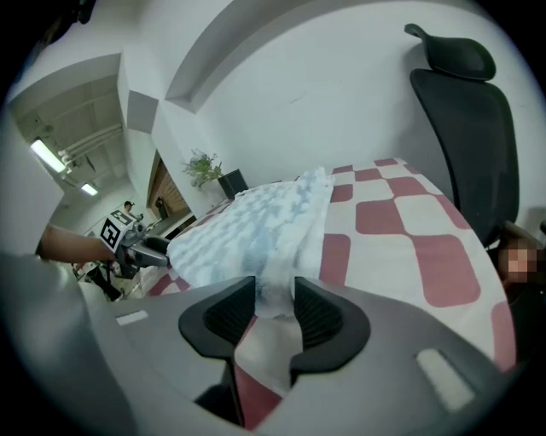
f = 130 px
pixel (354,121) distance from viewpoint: 13 in
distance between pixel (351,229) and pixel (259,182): 23 in
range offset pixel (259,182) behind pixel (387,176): 18 in
